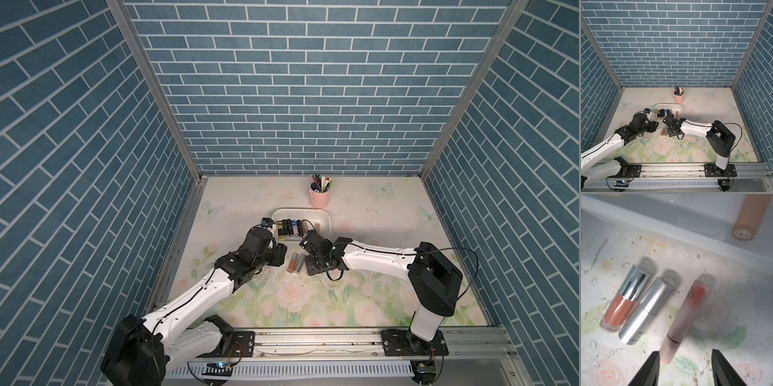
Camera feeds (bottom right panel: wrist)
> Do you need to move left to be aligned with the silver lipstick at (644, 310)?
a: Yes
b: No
a
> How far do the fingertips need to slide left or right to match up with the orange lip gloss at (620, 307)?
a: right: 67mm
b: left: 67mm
b
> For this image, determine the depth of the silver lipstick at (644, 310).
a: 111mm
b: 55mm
a
